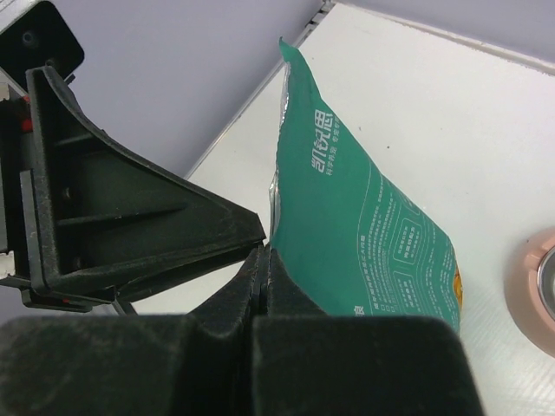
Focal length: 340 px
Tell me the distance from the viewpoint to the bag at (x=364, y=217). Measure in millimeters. ~207 mm
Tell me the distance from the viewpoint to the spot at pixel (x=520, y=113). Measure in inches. ~18.3 in
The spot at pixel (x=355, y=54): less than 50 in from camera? yes
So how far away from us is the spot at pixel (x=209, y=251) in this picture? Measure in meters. ~0.141 m
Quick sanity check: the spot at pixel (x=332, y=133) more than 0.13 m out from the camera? yes
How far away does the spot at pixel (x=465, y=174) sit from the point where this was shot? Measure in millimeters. ~469 mm
